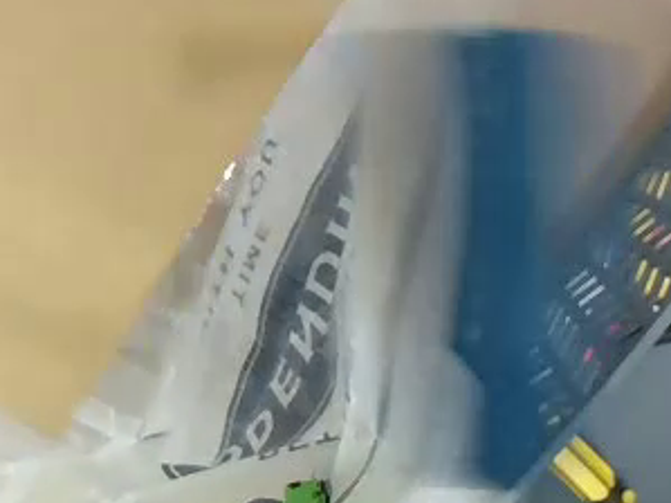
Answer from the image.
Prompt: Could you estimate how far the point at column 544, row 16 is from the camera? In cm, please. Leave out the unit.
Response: 32.9

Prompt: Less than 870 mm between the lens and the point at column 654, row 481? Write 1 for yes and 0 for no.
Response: 1

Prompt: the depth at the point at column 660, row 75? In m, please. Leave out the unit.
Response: 0.335

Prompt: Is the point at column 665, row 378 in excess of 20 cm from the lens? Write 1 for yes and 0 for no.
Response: 1

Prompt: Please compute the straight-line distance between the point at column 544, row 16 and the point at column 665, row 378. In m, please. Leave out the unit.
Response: 0.174

